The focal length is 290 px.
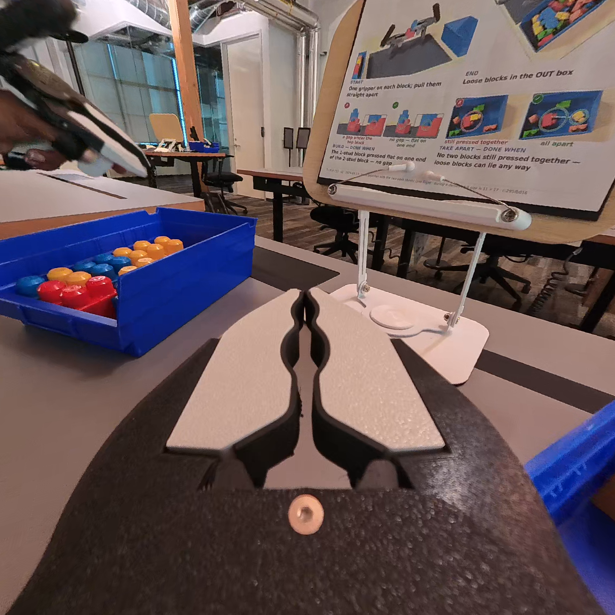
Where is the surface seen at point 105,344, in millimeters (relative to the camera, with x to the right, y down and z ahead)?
(-212, 39, 303)

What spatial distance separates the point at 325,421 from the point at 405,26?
0.42 m

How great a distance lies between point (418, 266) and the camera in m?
2.71

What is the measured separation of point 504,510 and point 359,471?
2.9 centimetres

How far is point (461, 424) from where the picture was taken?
69 mm

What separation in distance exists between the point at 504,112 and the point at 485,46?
0.223 ft

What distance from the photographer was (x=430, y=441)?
0.212 feet

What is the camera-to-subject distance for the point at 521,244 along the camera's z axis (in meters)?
1.39

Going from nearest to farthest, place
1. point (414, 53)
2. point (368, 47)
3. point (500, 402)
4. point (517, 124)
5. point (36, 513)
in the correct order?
point (36, 513)
point (517, 124)
point (500, 402)
point (414, 53)
point (368, 47)

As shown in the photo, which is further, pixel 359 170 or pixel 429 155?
pixel 359 170

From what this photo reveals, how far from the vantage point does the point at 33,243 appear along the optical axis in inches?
14.62

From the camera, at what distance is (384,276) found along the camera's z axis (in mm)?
561

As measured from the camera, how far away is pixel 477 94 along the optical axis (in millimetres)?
277

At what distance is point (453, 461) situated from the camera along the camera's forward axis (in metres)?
0.06

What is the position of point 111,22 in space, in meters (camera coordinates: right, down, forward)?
(-2.951, -4.296, 4.424)

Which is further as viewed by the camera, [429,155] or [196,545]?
[429,155]

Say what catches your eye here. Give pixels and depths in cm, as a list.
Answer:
- instruction sheet (484,77): 27.4 cm

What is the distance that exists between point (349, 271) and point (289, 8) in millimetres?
5099
